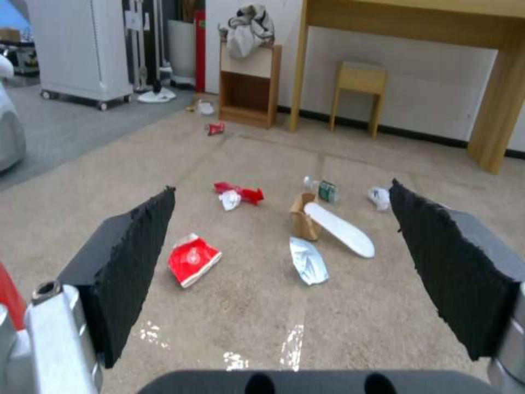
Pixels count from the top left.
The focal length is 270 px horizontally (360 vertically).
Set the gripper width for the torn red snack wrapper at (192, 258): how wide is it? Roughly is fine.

0.13 m

